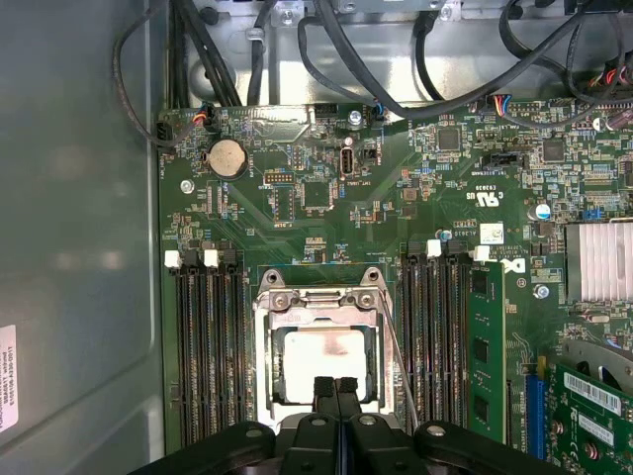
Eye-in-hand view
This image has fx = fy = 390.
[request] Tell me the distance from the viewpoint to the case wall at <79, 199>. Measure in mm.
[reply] 153 mm
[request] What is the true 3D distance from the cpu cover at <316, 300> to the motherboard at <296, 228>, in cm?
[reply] 4.1 cm
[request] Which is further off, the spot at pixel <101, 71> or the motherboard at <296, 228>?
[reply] the motherboard at <296, 228>
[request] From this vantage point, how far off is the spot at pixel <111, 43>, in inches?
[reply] 7.0 in
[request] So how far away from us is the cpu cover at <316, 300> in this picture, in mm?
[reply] 211 mm
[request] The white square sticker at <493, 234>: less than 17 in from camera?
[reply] yes
